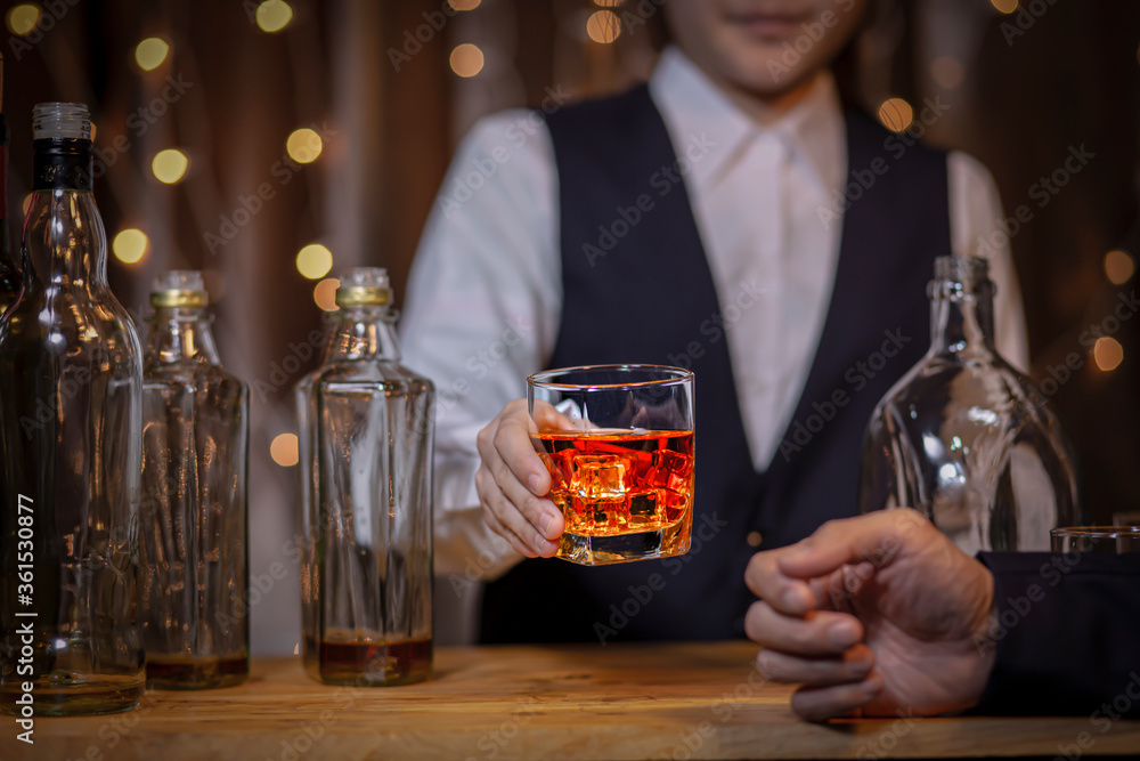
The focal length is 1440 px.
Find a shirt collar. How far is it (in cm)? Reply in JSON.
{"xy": [740, 130], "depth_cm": 119.8}
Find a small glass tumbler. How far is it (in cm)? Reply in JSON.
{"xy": [618, 459], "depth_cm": 66.2}
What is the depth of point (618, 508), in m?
0.665
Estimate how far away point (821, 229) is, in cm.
121.0
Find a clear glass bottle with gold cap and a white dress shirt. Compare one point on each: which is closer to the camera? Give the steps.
Clear glass bottle with gold cap: at (365, 501), depth ≈ 74.2 cm
White dress shirt: at (742, 240), depth ≈ 119.2 cm
Compare the depths: 74.2 < 119.2
Answer: clear glass bottle with gold cap
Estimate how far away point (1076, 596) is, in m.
0.672
